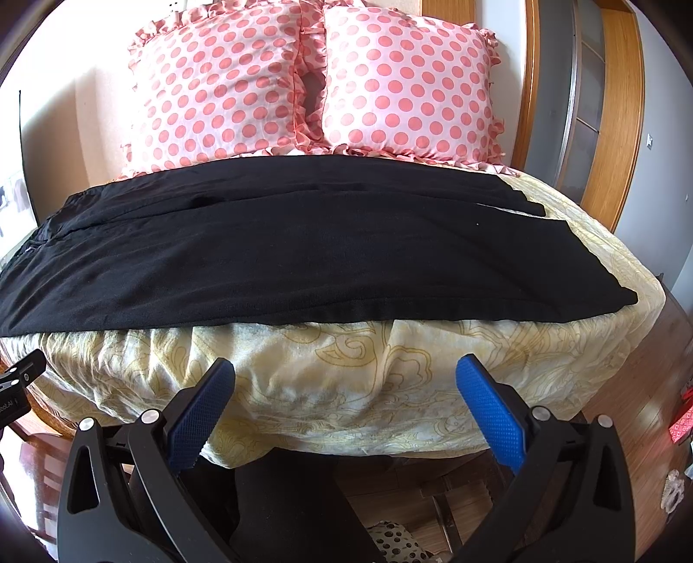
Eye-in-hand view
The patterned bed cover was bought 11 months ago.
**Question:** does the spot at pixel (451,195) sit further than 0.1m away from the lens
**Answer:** Yep

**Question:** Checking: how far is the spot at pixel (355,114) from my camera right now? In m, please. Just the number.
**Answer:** 0.451

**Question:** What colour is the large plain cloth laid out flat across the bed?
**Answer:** Black

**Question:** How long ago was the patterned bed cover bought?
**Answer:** The patterned bed cover was bought 11 months ago.

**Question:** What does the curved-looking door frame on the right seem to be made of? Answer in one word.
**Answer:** Wood

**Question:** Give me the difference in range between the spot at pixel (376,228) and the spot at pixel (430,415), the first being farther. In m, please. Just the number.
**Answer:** 0.079

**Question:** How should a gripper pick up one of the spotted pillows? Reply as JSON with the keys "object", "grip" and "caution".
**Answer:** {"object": "spotted pillow", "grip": "pinch a good fold of the padded body and lift slowly", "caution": "avoid pulling on the frilled edge, which could tear"}

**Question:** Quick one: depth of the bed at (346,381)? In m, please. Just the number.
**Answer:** 0.120

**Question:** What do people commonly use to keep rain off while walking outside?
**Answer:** An umbrella

